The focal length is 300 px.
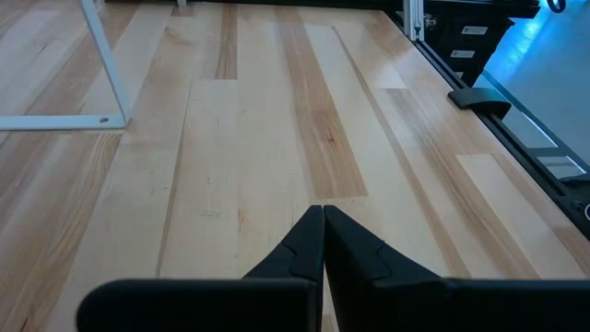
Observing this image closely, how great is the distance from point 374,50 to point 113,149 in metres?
0.328

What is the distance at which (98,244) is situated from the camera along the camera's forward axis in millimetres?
175

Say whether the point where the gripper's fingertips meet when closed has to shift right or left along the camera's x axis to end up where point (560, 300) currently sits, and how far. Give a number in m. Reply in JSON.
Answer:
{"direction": "right", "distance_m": 0.021}

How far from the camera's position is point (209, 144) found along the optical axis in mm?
244

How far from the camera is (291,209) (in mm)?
205

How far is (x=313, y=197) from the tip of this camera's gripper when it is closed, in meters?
0.104

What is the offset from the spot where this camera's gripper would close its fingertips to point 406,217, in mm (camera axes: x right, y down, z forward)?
(66, 14, 99)

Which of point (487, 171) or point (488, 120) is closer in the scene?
point (487, 171)

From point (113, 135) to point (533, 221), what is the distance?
0.329 m

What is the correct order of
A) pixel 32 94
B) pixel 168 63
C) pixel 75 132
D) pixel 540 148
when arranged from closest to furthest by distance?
pixel 75 132
pixel 32 94
pixel 168 63
pixel 540 148

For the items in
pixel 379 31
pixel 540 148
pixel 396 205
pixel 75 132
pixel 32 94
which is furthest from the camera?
pixel 540 148

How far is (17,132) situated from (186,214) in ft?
0.547

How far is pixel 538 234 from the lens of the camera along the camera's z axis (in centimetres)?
20.6

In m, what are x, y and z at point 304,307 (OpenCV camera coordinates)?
(0.001, 0.016, 0.036)

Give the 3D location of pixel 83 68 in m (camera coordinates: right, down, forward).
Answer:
(-0.224, -0.107, 0.310)

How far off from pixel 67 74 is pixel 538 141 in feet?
7.158

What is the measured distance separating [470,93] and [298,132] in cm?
20.0

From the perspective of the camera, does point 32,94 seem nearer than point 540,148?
Yes

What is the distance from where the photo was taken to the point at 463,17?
52.2 cm

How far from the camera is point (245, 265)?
17.5 cm

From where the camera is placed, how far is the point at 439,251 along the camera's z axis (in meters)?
0.192

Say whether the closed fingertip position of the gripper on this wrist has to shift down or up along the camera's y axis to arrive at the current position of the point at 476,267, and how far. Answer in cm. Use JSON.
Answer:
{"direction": "down", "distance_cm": 4.2}

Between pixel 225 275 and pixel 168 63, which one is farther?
pixel 168 63

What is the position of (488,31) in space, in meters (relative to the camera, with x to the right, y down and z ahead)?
(0.351, -0.255, 0.544)

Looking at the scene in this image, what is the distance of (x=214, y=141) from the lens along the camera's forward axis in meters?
0.246

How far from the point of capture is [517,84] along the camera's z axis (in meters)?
2.217

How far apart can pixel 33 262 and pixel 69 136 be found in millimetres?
112
